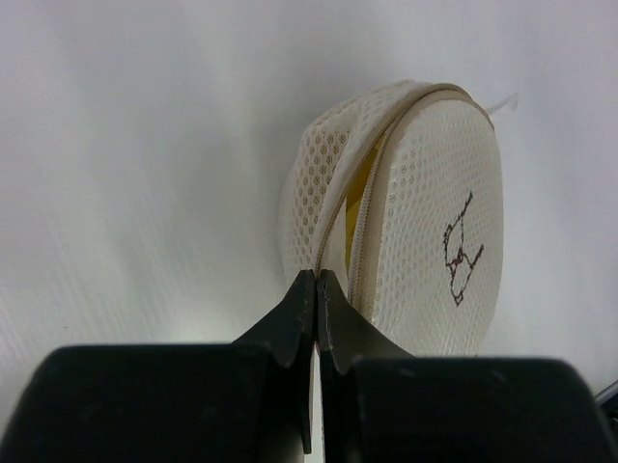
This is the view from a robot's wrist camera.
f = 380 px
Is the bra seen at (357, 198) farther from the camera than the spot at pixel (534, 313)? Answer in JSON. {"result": false}
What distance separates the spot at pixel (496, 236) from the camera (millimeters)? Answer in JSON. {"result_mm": 208}
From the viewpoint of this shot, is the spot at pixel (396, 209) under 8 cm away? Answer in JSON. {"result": false}
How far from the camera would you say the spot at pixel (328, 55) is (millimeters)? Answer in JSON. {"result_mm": 254}
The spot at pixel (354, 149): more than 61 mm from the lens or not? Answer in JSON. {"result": true}
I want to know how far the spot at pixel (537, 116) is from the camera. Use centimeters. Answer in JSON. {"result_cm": 33.5}
